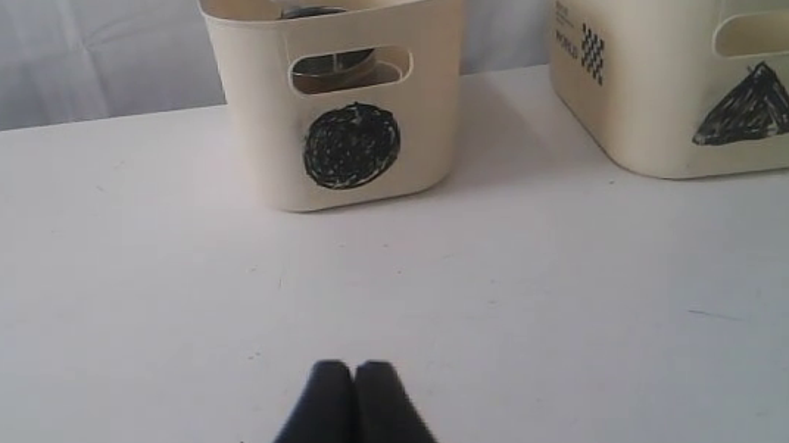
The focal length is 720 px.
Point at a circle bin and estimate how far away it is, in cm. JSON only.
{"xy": [337, 142], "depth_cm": 48.7}
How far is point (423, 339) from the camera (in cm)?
39.9
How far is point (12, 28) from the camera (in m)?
0.73
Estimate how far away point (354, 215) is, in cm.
51.9
